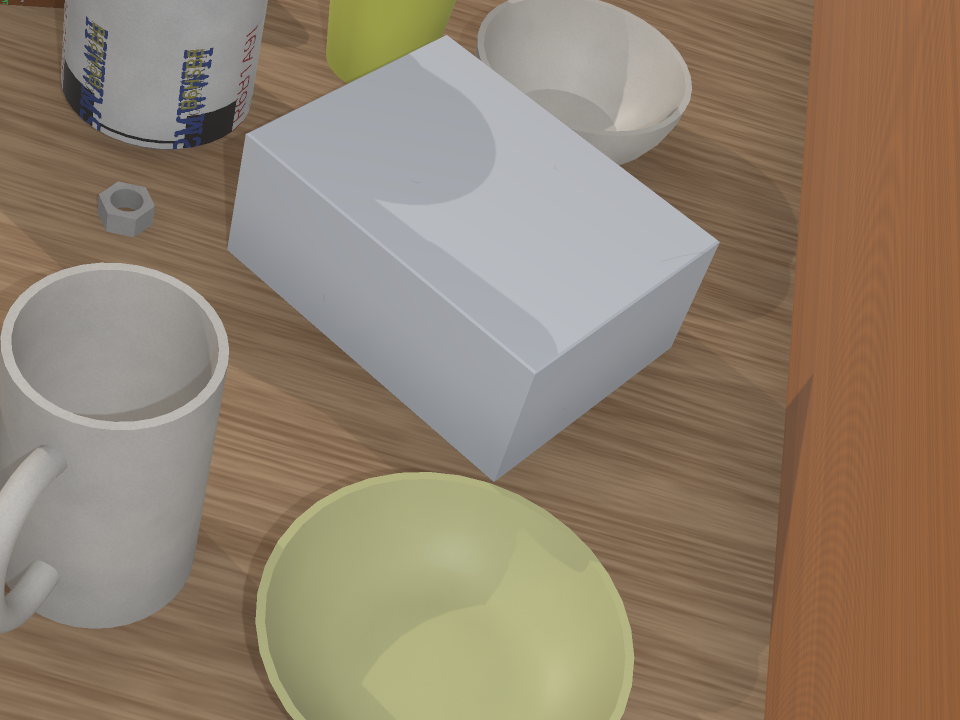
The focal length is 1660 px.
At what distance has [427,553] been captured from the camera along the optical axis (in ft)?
1.89

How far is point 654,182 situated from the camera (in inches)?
29.66

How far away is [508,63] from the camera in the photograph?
2.498 feet

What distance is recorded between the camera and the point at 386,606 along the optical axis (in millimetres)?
564

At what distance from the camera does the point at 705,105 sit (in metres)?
0.80

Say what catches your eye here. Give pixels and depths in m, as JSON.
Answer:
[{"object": "mug", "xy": [101, 473], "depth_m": 0.477}, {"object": "box", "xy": [466, 249], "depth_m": 0.603}]

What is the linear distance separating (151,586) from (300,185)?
163 mm

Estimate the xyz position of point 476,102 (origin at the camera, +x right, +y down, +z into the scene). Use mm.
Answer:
(-1, -103, 661)

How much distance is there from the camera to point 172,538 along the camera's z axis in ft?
1.70

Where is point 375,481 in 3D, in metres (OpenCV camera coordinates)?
(-0.036, 0.041, 0.565)

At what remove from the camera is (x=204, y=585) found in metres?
0.56

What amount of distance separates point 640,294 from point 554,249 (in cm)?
3.6

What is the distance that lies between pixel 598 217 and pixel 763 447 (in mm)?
115

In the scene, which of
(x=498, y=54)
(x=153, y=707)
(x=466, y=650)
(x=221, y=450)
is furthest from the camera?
(x=498, y=54)

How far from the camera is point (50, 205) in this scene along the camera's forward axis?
658 millimetres

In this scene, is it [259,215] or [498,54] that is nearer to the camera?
[259,215]

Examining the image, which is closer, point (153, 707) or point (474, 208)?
point (153, 707)

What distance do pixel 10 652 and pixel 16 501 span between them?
0.09 metres
